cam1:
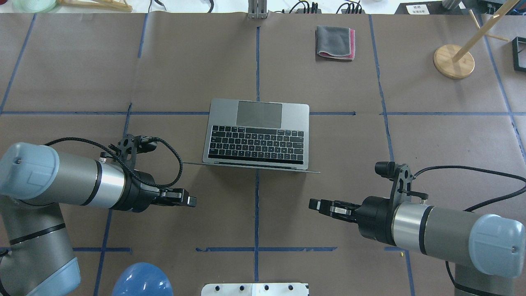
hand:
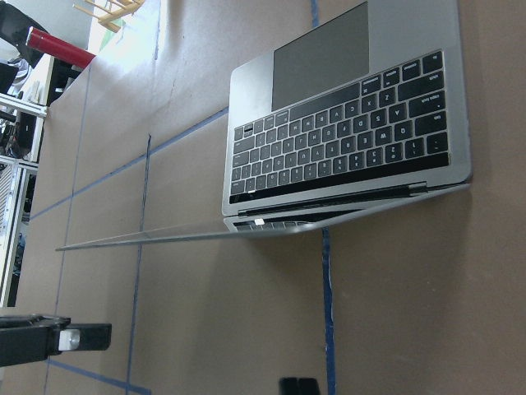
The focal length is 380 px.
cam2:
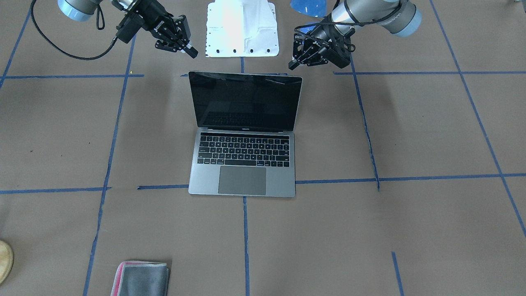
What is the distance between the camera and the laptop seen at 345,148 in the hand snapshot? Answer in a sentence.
The range from the camera to the laptop seen at 345,148 in the hand snapshot is 38 cm.
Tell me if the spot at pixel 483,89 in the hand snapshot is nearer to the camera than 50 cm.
yes
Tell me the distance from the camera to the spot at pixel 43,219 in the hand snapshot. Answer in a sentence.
In camera coordinates, the spot at pixel 43,219 in the hand snapshot has a depth of 115 cm.
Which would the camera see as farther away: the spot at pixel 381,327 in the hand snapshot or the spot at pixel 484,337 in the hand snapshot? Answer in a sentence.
Between the spot at pixel 381,327 in the hand snapshot and the spot at pixel 484,337 in the hand snapshot, the more distant from the lens is the spot at pixel 381,327 in the hand snapshot.
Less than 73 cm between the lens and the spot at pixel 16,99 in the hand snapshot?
no
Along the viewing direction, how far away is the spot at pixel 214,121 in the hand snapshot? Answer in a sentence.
As far as I can tell, the spot at pixel 214,121 in the hand snapshot is 58 cm from the camera.
